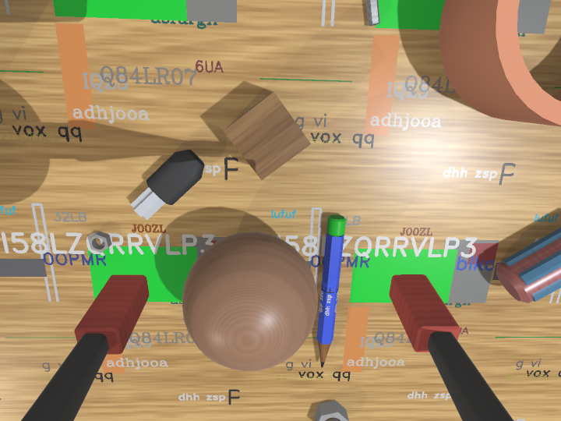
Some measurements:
| the plug @ 169,182 camera range | 19.0 cm. |
| Euclidean the ball @ 249,301–the pencil @ 330,283 | 7.2 cm. |
| shallower of the ball @ 249,301 and the nut @ 97,245 | The ball. |
